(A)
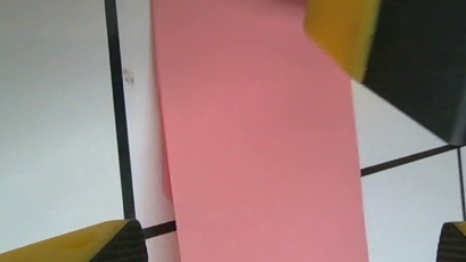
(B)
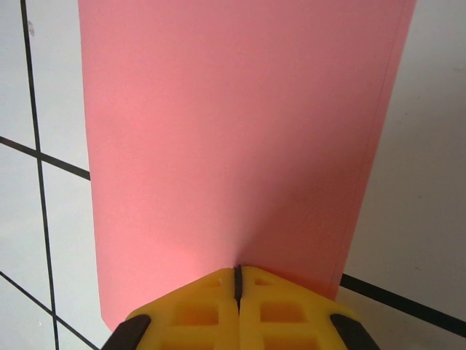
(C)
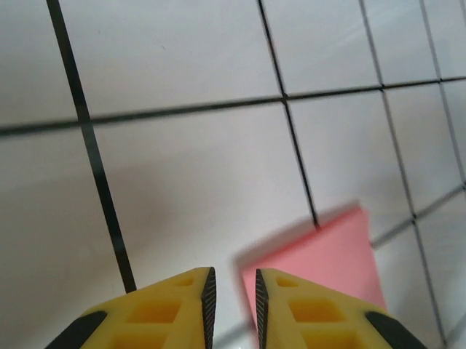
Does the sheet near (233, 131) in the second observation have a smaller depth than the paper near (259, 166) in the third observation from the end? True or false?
True
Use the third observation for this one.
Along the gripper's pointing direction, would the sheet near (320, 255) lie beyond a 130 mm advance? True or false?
False
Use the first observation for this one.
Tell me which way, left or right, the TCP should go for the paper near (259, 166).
Left
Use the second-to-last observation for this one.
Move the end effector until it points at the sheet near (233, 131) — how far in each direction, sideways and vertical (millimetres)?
Left: 2 mm; up: 47 mm
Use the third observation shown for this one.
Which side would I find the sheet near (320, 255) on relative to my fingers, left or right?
Right
